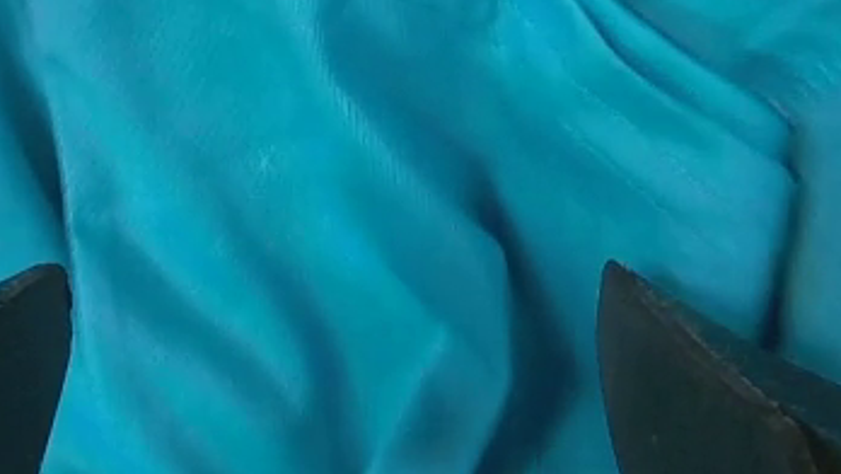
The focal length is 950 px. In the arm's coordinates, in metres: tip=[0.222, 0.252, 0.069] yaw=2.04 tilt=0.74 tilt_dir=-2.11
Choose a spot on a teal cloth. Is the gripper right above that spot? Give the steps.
Teal cloth: pixel (334, 88)
Going straight down, the gripper lands at: (419, 223)
Gap right in the picture ≈ -0.018 m
Gap up in the picture ≈ 0.024 m
Picture right, in the arm's axes = (cos(yaw), sin(yaw)) = (cos(2.04), sin(2.04)) = (-0.452, 0.892)
Picture up, in the arm's axes = (-sin(yaw), cos(yaw)) = (-0.892, -0.452)
Move = gap right × picture right + gap up × picture up = -0.018 × (-0.452, 0.892) + 0.024 × (-0.892, -0.452) = (-0.013, -0.027) m
Target = tip + move = (0.222, 0.252) + (-0.013, -0.027) = (0.209, 0.225) m
Length of the move = √((-0.013)² + (-0.027)²) = 0.030 m
Lined up (within 0.02 m)? 0.030 ≥ 0.02, so no
